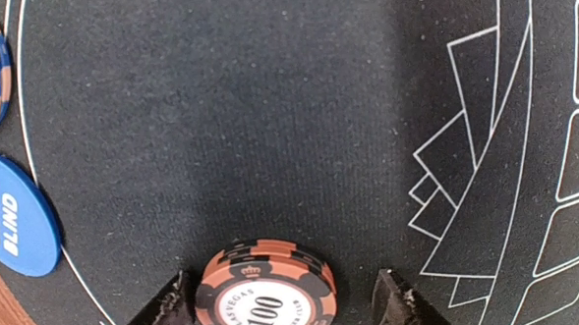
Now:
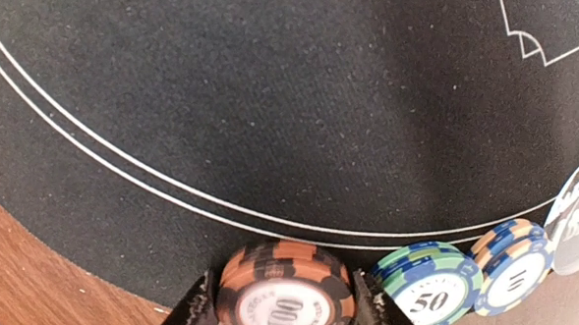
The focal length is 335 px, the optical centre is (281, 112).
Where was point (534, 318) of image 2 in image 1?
out of view
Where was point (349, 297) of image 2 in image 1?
on the gripper
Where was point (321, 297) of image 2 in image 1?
moved
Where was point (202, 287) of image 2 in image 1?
on the gripper
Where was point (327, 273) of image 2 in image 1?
moved
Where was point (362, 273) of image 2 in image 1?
on the gripper
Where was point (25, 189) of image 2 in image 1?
out of view
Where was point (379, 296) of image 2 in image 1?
on the gripper
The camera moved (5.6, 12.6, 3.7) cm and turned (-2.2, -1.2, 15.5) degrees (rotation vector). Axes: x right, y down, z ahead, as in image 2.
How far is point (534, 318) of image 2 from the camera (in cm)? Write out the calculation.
Match in image 1: out of view, so can't triangulate
Estimated depth ≈ 12.6 cm
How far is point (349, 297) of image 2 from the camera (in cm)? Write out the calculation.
Match in image 1: it moves with the camera, so can't triangulate
Estimated depth ≈ 8.1 cm
